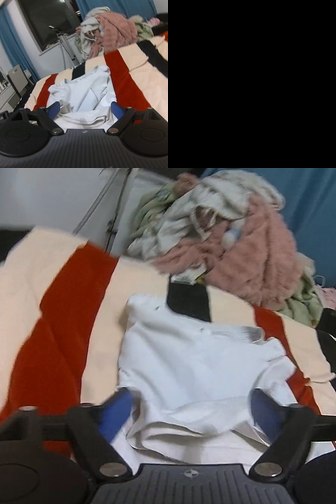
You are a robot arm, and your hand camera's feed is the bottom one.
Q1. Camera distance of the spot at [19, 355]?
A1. 22.8 centimeters

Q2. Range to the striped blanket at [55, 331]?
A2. 28.0 centimeters

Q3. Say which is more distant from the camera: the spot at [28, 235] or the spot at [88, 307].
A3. The spot at [28, 235]

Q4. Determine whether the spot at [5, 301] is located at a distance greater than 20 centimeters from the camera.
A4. Yes

